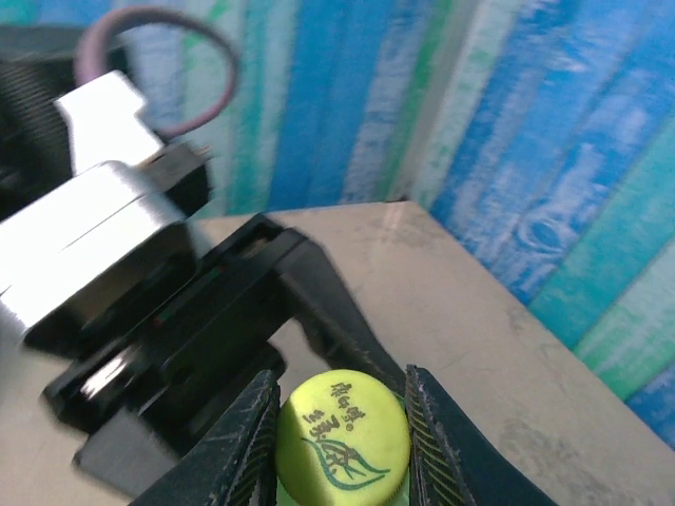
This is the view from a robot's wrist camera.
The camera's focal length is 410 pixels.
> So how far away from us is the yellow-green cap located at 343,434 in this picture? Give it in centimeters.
It's 7.6cm away.
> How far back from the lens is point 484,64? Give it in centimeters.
I'd say 72.3cm.
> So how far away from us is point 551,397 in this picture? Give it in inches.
It's about 21.3in away.
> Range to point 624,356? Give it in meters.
It's roughly 0.576m from the lens.
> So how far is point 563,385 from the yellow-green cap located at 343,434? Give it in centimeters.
approx 60.0cm
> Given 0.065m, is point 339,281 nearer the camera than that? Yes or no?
No
